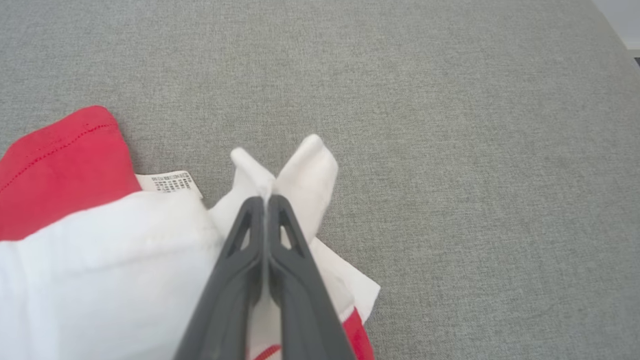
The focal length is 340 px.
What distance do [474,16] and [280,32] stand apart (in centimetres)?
16.0

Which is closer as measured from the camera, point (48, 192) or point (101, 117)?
point (48, 192)

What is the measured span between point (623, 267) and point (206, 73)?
28.9 cm

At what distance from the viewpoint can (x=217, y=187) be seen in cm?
19.1

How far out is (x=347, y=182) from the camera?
0.206 meters

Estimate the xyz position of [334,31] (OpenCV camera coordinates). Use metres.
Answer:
(0.010, -0.113, 0.263)

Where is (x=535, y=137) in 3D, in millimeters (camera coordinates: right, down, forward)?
(143, -28, 243)

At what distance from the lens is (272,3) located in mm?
272

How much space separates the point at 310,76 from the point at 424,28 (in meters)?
0.106

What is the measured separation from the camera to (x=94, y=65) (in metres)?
0.223

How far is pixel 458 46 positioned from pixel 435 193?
131 mm

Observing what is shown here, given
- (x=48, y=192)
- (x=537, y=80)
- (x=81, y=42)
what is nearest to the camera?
(x=48, y=192)

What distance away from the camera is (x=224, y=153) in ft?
0.665

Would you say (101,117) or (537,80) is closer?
(101,117)

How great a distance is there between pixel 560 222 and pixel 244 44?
23.9 centimetres

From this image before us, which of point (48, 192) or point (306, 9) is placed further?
point (306, 9)

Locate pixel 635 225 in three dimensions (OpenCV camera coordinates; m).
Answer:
(0.197, 0.029, 0.226)

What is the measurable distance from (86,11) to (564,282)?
1.249 feet

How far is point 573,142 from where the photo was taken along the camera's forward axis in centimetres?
24.7

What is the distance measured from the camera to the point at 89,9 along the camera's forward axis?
251mm

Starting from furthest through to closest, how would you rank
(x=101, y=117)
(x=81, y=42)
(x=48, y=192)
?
(x=81, y=42), (x=101, y=117), (x=48, y=192)

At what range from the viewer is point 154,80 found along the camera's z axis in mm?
222

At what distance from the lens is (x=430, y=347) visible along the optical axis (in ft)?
0.576
